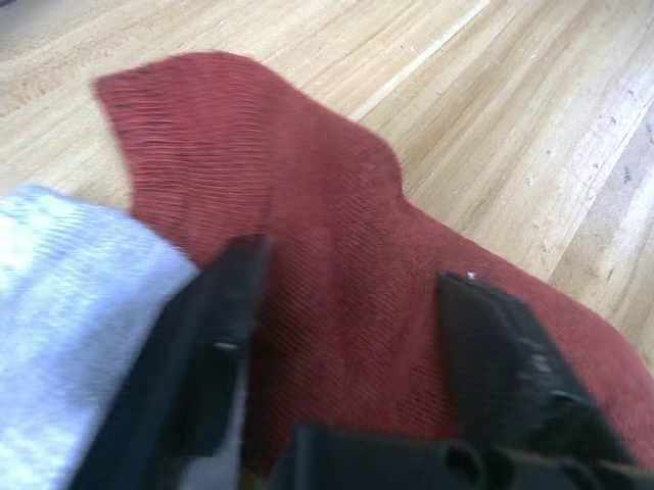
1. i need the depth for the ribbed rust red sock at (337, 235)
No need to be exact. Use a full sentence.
The ribbed rust red sock at (337, 235) sits 0.10m from the camera.
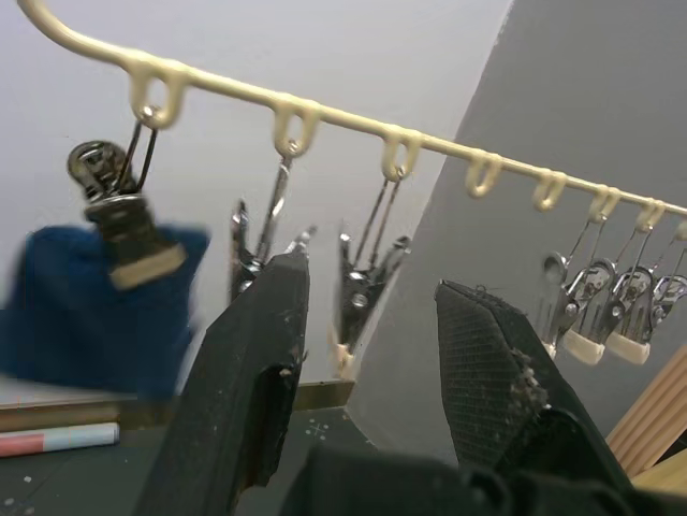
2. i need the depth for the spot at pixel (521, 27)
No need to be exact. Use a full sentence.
The spot at pixel (521, 27) sits 0.77m from the camera.
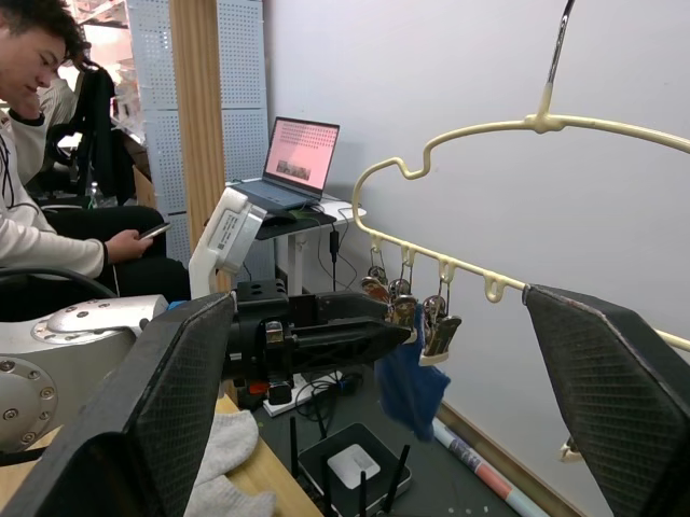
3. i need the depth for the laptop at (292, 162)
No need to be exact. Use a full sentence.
The laptop at (292, 162) sits 1.49m from the camera.
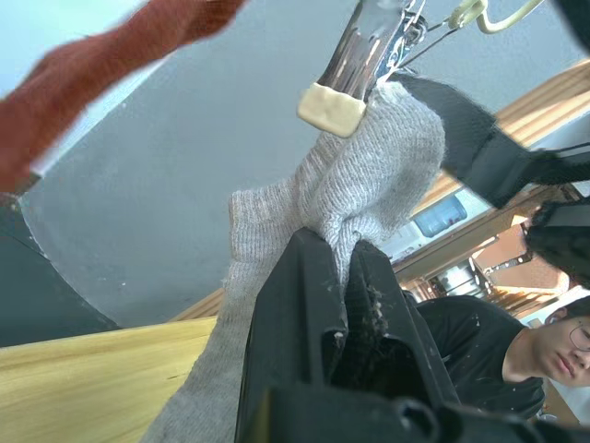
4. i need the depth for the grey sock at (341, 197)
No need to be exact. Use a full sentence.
The grey sock at (341, 197) sits 0.09m from the camera.
